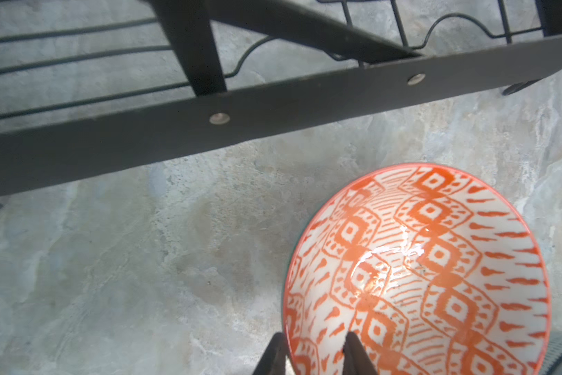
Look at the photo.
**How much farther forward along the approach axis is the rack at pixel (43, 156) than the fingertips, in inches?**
0.9 in

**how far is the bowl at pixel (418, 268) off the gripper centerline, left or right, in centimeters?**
6.3 cm to the right

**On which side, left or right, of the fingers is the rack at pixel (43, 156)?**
left

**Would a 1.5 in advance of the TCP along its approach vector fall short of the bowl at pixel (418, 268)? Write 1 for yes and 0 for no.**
1

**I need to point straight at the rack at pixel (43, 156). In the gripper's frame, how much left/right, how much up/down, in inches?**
4.0 in to the left / 2.6 in up

